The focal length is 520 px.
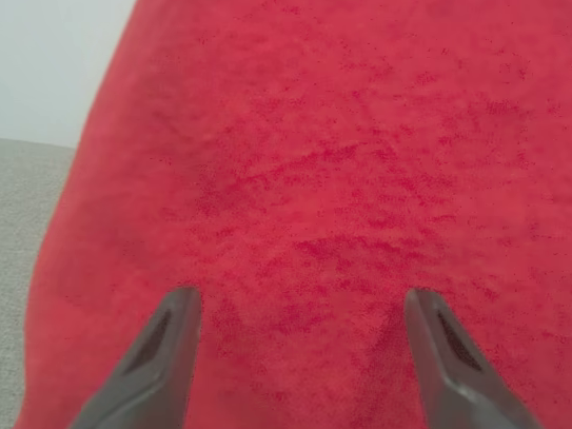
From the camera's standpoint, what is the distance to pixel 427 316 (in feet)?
0.31

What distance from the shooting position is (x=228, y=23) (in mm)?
114

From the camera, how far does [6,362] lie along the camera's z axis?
0.22 metres

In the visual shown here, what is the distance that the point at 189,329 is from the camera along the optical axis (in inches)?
3.75

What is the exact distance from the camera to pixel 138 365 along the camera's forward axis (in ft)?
0.28

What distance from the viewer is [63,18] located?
1.861 ft
